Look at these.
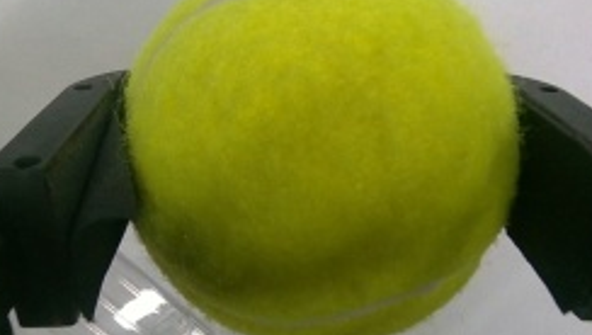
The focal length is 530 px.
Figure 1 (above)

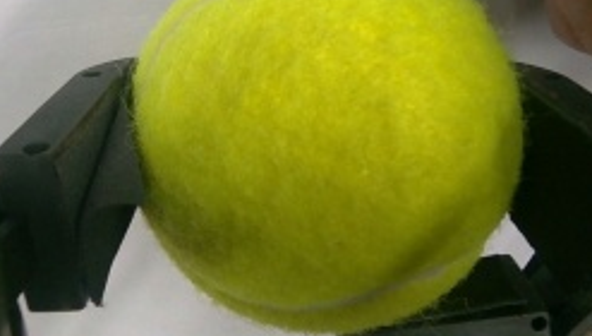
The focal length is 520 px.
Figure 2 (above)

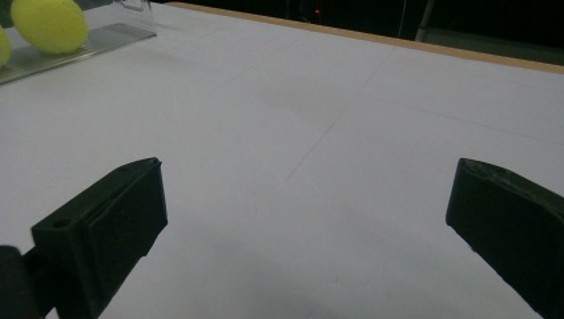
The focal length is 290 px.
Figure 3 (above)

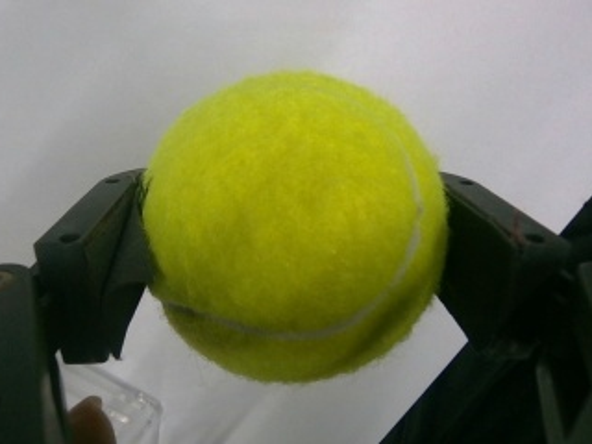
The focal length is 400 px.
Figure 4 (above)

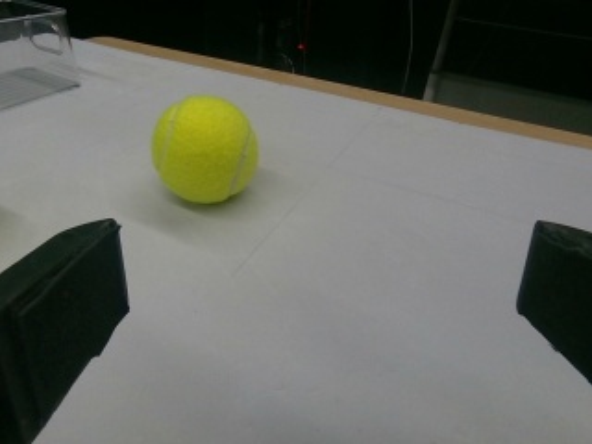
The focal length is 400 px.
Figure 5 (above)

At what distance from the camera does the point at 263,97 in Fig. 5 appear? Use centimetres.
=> It's 42.1 cm away.
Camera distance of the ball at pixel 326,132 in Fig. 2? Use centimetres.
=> Estimated at 5.8 cm.
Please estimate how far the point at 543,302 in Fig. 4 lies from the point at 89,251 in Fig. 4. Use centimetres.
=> 8.6 cm
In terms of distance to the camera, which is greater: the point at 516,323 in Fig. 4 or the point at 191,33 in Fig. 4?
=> The point at 191,33 in Fig. 4, it's more distant.
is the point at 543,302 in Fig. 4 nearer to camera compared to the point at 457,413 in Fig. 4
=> Yep
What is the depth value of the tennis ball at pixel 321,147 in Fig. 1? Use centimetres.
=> Around 6.3 cm.
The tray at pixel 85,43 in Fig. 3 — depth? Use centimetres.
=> It's roughly 33.8 cm from the lens.
